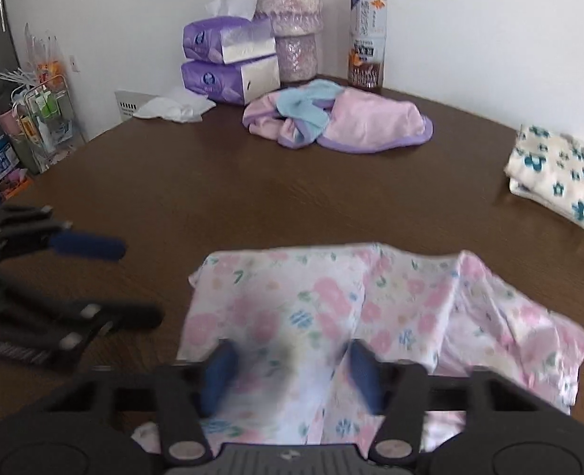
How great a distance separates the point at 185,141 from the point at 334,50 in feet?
1.18

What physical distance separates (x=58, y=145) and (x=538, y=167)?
6.589 feet

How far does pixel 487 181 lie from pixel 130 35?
1.15 meters

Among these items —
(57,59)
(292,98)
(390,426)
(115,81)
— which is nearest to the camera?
(390,426)

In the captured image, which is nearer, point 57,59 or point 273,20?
point 273,20

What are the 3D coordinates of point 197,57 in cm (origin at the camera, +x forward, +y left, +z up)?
(52.0, 15.6, 30.2)

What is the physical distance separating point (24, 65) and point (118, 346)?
90.03 inches

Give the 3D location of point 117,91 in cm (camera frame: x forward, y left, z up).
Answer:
(120.2, 69.2, 59.4)

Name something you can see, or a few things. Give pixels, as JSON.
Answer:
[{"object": "pink floral garment", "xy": [339, 301]}]

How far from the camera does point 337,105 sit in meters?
0.45

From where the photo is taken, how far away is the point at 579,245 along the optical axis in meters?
0.29

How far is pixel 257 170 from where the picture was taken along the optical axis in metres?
0.40

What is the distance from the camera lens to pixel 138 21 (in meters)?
0.90

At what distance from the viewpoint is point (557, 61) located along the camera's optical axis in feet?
1.28

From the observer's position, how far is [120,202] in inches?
14.51

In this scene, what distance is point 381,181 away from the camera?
373 millimetres

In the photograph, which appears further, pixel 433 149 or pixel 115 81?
pixel 115 81

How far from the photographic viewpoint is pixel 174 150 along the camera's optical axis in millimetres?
448
